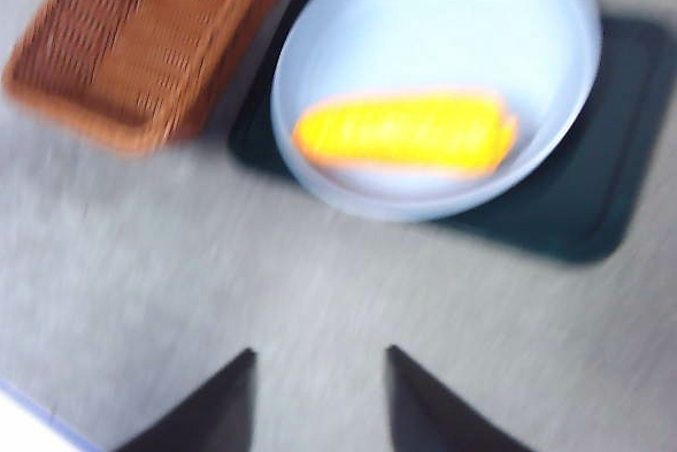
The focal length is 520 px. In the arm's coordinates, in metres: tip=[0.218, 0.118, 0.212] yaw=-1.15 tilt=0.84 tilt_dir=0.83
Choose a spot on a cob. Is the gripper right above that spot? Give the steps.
Cob: at (404, 131)
Spot straight below the gripper: (456, 413)
Offset right in the image: about -0.008 m
Offset up in the image: about 0.149 m
Image right, in the arm's axes = (cos(yaw), sin(yaw)) = (cos(-1.15), sin(-1.15)) = (0.408, -0.913)
Image up, in the arm's axes = (-sin(yaw), cos(yaw)) = (0.913, 0.408)
Move = offset right * image right + offset up * image up = -0.008 * (0.408, -0.913) + 0.149 * (0.913, 0.408) = (0.133, 0.068) m
Target = tip + move = (0.218, 0.118) + (0.133, 0.068) = (0.351, 0.186) m
Length of the move = sqrt(0.133^2 + 0.068^2) = 0.149 m
Lined up (within 0.02 m)? 0.149 >= 0.02, so no
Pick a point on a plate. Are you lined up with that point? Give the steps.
Plate: at (436, 33)
Spot straight below the gripper: (456, 413)
Offset right in the image: about 0.010 m (as if seen from straight overhead; perspective puts the point's pixel left of the landing spot)
Offset up in the image: about 0.244 m
Image right, in the arm's axes = (cos(yaw), sin(yaw)) = (cos(-1.15), sin(-1.15)) = (0.408, -0.913)
Image up, in the arm's axes = (-sin(yaw), cos(yaw)) = (0.913, 0.408)
Move = offset right * image right + offset up * image up = 0.010 * (0.408, -0.913) + 0.244 * (0.913, 0.408) = (0.227, 0.090) m
Target = tip + move = (0.218, 0.118) + (0.227, 0.090) = (0.445, 0.208) m
Length of the move = sqrt(0.227^2 + 0.090^2) = 0.244 m
Lined up (within 0.02 m)? 0.244 >= 0.02, so no
